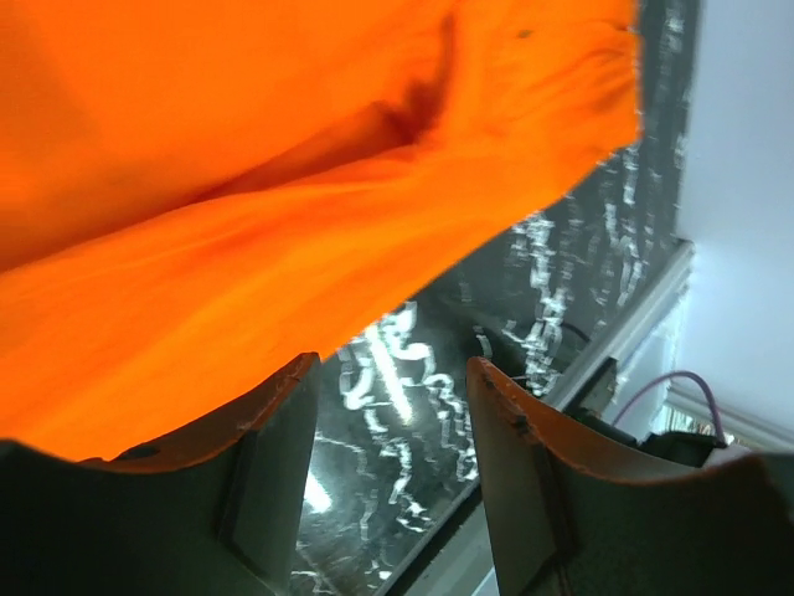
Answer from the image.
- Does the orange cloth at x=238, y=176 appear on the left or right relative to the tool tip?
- Easy: left.
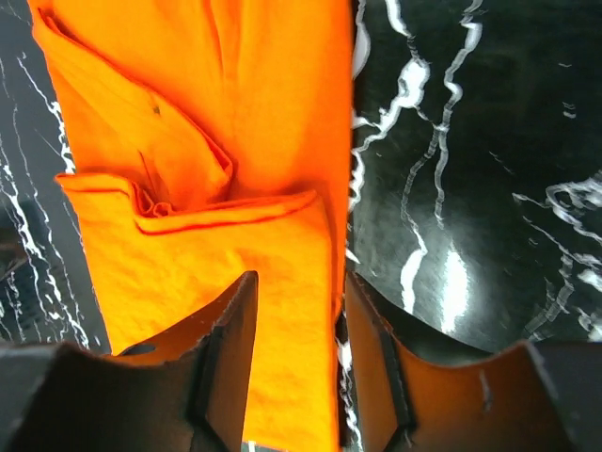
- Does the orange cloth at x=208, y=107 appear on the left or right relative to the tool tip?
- Easy: left.
